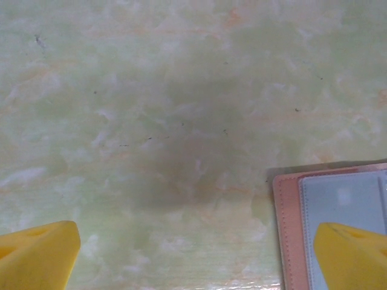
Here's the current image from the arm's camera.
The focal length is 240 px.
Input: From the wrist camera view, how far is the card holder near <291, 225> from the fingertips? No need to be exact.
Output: 91 mm.
